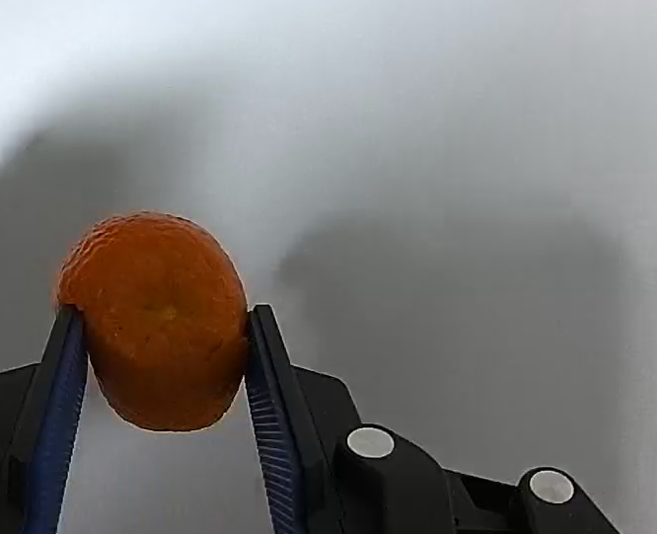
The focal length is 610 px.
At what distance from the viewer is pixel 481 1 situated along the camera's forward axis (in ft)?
0.902

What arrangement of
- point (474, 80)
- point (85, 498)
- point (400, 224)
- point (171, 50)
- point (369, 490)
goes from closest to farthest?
point (369, 490) → point (85, 498) → point (400, 224) → point (474, 80) → point (171, 50)

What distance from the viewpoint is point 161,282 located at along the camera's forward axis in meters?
0.113

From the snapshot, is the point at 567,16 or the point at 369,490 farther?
the point at 567,16

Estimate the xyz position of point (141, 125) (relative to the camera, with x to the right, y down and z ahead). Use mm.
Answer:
(-86, -65, 265)

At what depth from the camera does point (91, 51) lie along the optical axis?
29.7 cm

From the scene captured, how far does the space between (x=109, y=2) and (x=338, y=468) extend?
32.4 centimetres

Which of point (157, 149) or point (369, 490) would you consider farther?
point (157, 149)

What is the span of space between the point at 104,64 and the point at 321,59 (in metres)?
0.117

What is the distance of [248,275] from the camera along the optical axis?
22.3cm

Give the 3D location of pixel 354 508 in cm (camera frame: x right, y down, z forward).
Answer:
(0.5, 3.1, 7.5)

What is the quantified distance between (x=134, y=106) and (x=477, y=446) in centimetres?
21.4

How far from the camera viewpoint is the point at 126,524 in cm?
18.4

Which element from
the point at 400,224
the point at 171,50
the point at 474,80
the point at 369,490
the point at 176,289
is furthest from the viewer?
the point at 171,50

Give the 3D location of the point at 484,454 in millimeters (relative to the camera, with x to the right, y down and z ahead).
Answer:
(53, 60, 185)

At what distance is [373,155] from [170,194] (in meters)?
0.086

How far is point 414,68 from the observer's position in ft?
0.852

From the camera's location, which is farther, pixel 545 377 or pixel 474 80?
pixel 474 80

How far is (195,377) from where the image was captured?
0.110m

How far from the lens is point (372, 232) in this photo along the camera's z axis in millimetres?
226

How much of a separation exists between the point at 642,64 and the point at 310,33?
6.46 inches

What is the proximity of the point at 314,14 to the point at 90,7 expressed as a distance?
0.465 ft

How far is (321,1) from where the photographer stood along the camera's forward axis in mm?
289
